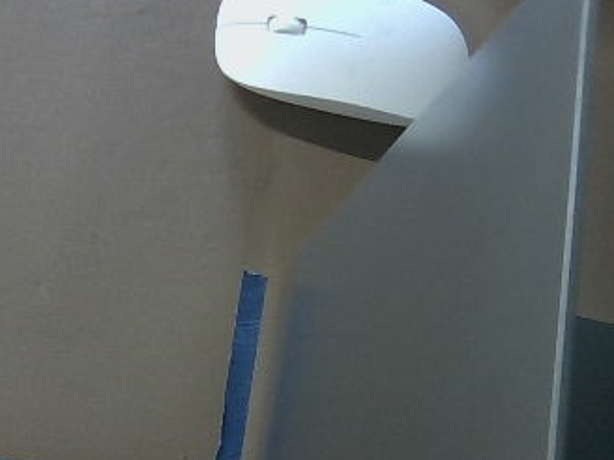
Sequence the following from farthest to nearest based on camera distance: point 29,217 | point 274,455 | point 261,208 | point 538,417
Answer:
point 261,208, point 29,217, point 274,455, point 538,417

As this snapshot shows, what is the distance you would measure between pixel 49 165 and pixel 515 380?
0.778 ft

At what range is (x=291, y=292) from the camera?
34.0 centimetres

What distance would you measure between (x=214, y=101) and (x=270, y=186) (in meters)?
0.042

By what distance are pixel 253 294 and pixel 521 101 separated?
7.28 inches

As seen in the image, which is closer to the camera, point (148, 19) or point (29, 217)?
point (29, 217)

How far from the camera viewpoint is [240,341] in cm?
33.5

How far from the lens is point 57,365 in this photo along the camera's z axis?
31.5cm

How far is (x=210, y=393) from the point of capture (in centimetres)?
32.6

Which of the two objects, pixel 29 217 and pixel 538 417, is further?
pixel 29 217

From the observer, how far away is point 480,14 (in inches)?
16.10

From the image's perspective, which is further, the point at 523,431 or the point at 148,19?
the point at 148,19

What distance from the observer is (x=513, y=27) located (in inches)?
7.48

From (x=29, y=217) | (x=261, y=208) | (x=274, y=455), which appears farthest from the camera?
(x=261, y=208)

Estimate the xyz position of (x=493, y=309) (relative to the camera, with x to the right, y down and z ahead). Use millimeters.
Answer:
(35, 15, 164)

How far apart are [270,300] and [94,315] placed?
6.8cm

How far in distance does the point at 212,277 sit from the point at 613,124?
0.670ft

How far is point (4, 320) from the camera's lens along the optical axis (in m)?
0.315

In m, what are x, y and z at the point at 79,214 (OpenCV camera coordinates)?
(-0.087, -0.006, 0.335)

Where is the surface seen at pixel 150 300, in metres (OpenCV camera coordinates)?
(-0.060, 0.027, 0.331)

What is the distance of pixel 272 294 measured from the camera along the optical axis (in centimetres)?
34.4

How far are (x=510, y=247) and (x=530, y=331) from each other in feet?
0.071

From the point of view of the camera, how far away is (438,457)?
0.559 feet
